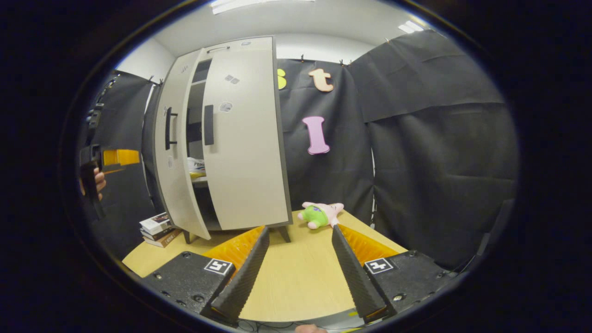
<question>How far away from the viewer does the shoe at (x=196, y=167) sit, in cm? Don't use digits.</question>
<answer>Forty-four centimetres</answer>
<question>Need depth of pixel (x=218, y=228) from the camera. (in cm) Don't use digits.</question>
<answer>Forty-four centimetres</answer>
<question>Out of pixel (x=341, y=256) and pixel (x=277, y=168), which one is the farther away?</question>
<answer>Pixel (x=277, y=168)</answer>
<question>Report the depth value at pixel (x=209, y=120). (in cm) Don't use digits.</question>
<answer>Thirty-six centimetres</answer>
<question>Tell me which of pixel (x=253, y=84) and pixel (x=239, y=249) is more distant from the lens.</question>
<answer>Pixel (x=253, y=84)</answer>
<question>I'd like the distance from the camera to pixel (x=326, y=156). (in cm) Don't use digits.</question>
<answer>One hundred six centimetres</answer>
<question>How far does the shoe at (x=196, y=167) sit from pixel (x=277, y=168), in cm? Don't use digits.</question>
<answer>Thirty centimetres</answer>
